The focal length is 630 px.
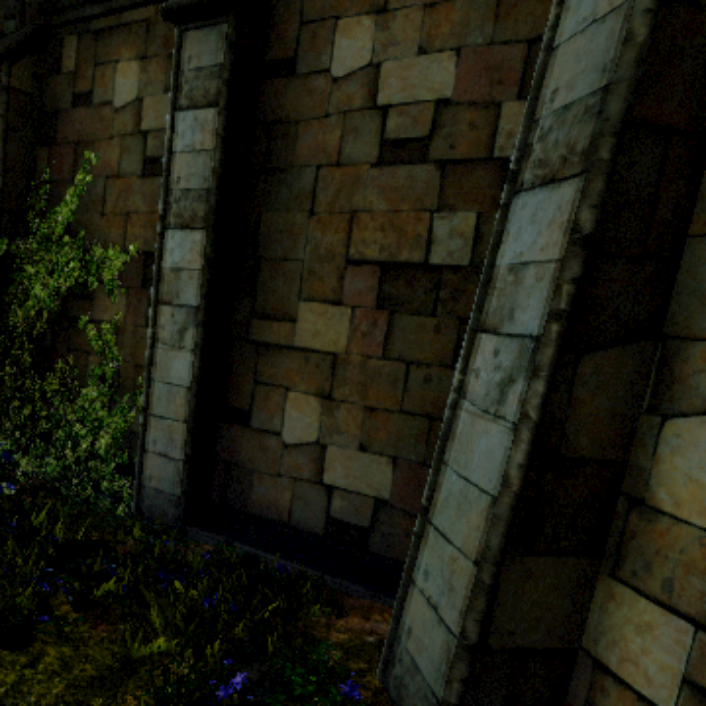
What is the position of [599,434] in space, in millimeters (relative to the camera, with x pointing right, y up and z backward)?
(1241, -436, -3298)

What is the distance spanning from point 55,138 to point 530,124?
673 centimetres

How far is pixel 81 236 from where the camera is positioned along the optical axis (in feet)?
25.4

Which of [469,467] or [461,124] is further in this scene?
[461,124]

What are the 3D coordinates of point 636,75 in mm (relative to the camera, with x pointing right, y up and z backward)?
(1212, 1180, -3010)

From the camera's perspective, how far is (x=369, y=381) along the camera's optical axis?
5.79 meters

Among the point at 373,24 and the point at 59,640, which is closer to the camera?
the point at 59,640

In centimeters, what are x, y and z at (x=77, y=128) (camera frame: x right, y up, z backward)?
(-351, 279, -801)

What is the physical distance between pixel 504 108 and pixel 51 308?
5699 mm

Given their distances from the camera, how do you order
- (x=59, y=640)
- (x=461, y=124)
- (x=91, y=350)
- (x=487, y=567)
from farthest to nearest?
(x=91, y=350), (x=461, y=124), (x=59, y=640), (x=487, y=567)

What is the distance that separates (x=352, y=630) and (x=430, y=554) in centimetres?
134

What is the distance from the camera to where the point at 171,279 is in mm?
6367

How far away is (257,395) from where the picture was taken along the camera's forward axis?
6380 mm

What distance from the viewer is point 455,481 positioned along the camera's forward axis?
366cm

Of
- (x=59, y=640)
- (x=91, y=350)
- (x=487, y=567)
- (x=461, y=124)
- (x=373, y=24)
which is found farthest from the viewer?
(x=91, y=350)

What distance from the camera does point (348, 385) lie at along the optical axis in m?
5.89

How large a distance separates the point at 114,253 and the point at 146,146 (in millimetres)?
1282

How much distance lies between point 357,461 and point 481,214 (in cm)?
238

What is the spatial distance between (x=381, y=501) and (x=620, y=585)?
263 cm

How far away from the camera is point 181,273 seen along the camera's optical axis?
6.31 meters

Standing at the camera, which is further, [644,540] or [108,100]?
[108,100]

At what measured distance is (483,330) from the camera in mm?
3772

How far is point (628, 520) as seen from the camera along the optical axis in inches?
130
